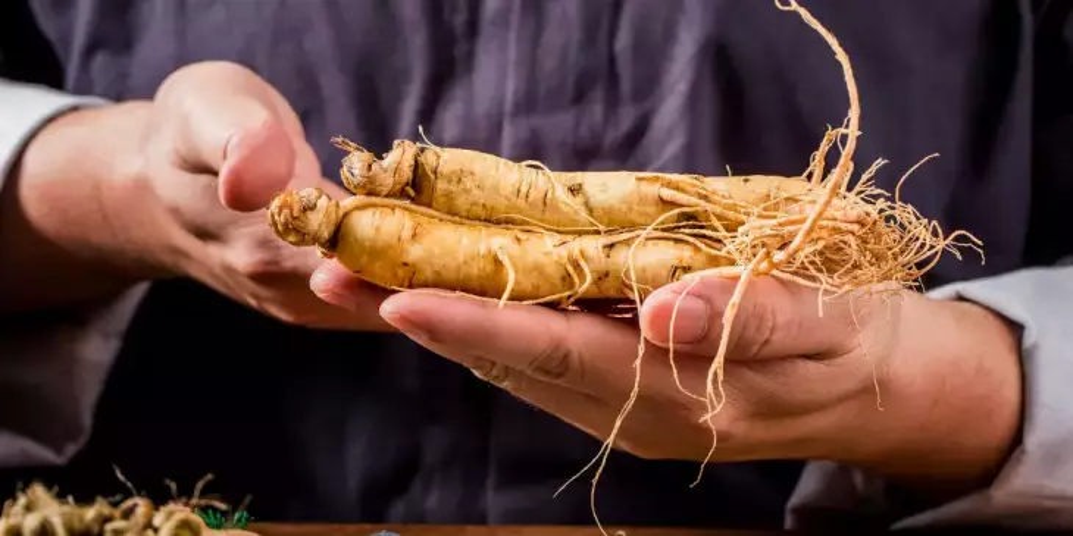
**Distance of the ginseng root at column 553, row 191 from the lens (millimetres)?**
449 mm.

